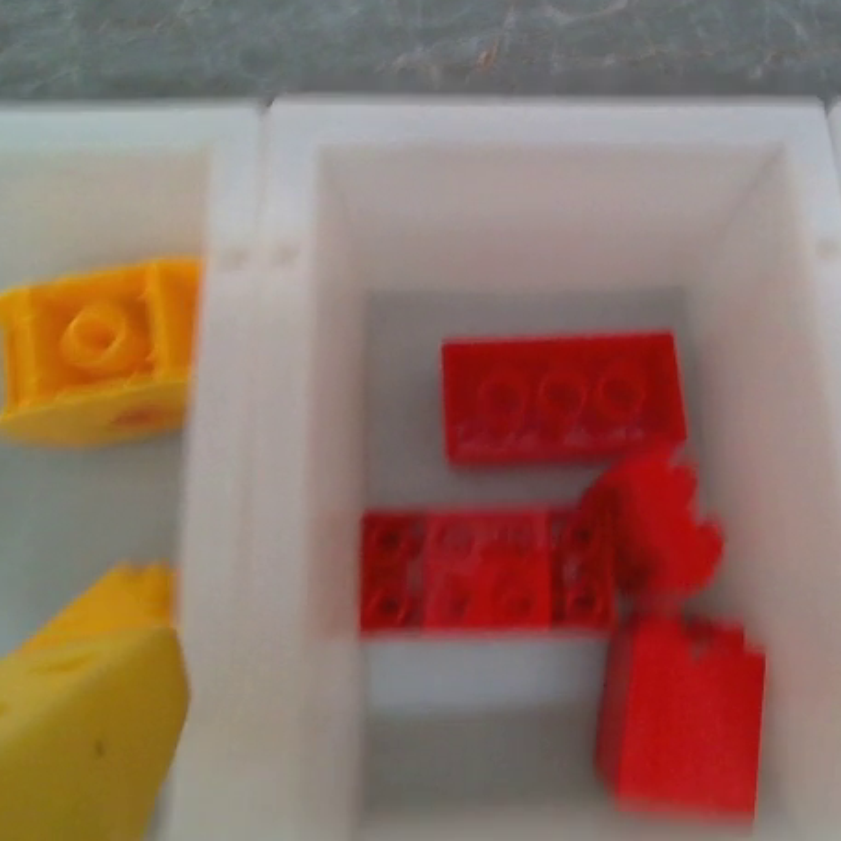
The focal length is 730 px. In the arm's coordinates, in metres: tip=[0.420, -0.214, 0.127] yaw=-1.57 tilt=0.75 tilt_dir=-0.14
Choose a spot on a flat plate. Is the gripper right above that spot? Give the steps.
Flat plate: pixel (477, 569)
Going straight down, the gripper lands at: (480, 641)
Offset right in the image ≈ -0.002 m
Offset up in the image ≈ 0.018 m
Image right, in the arm's axes = (cos(yaw), sin(yaw)) = (cos(-1.57), sin(-1.57)) = (0.001, -1.000)
Image up, in the arm's axes = (-sin(yaw), cos(yaw)) = (1.000, 0.001)
Move = offset right × image right + offset up × image up = -0.002 × (0.001, -1.000) + 0.018 × (1.000, 0.001) = (0.018, 0.002) m
Goal = tip + move = (0.420, -0.214) + (0.018, 0.002) = (0.438, -0.212) m
Distance to move = √(0.018² + 0.002²) = 0.018 m
Lined up (within 0.02 m)? 0.018 < 0.02, so yes
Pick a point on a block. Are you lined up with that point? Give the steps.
Block: pixel (679, 713)
Going straight down, the gripper lands at: (480, 641)
Offset right in the image ≈ 0.044 m
Offset up in the image ≈ -0.015 m
Image right, in the arm's axes = (cos(yaw), sin(yaw)) = (cos(-1.57), sin(-1.57)) = (0.001, -1.000)
Image up, in the arm's axes = (-sin(yaw), cos(yaw)) = (1.000, 0.001)
Move = offset right × image right + offset up × image up = 0.044 × (0.001, -1.000) + (-0.015) × (1.000, 0.001) = (-0.015, -0.044) m
Goal = tip + move = (0.420, -0.214) + (-0.015, -0.044) = (0.405, -0.258) m
Distance to move = √((-0.015)² + (-0.044)²) = 0.046 m
Lined up (within 0.02 m)? 0.046 ≥ 0.02, so no
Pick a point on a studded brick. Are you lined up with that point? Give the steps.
Studded brick: pixel (560, 396)
Going straight down, the gripper lands at: (480, 641)
Offset right in the image ≈ 0.020 m
Offset up in the image ≈ 0.062 m
Image right, in the arm's axes = (cos(yaw), sin(yaw)) = (cos(-1.57), sin(-1.57)) = (0.001, -1.000)
Image up, in the arm's axes = (-sin(yaw), cos(yaw)) = (1.000, 0.001)
Move = offset right × image right + offset up × image up = 0.020 × (0.001, -1.000) + 0.062 × (1.000, 0.001) = (0.062, -0.020) m
Goal = tip + move = (0.420, -0.214) + (0.062, -0.020) = (0.482, -0.234) m
Distance to move = √(0.062² + (-0.020)²) = 0.065 m
Lined up (within 0.02 m)? 0.065 ≥ 0.02, so no
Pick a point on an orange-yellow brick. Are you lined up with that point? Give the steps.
Orange-yellow brick: pixel (91, 350)
Going straight down, the gripper lands at: (480, 641)
Offset right in the image ≈ -0.095 m
Offset up in the image ≈ 0.069 m
Image right, in the arm's axes = (cos(yaw), sin(yaw)) = (cos(-1.57), sin(-1.57)) = (0.001, -1.000)
Image up, in the arm's axes = (-sin(yaw), cos(yaw)) = (1.000, 0.001)
Move = offset right × image right + offset up × image up = -0.095 × (0.001, -1.000) + 0.069 × (1.000, 0.001) = (0.069, 0.095) m
Goal = tip + move = (0.420, -0.214) + (0.069, 0.095) = (0.489, -0.119) m
Distance to move = √(0.069² + 0.095²) = 0.117 m
Lined up (within 0.02 m)? 0.117 ≥ 0.02, so no
